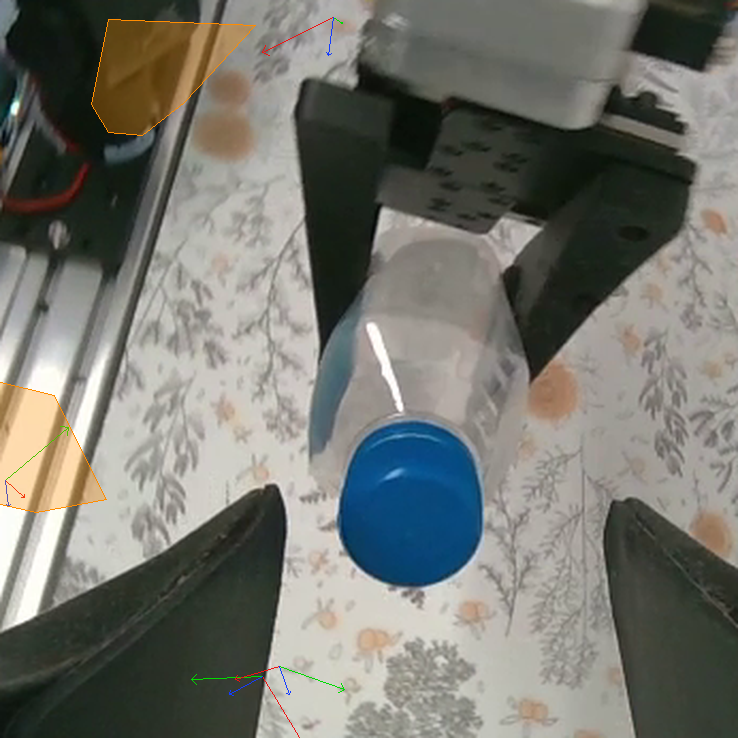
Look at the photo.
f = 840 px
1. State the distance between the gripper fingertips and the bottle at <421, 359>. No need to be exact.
62 mm.
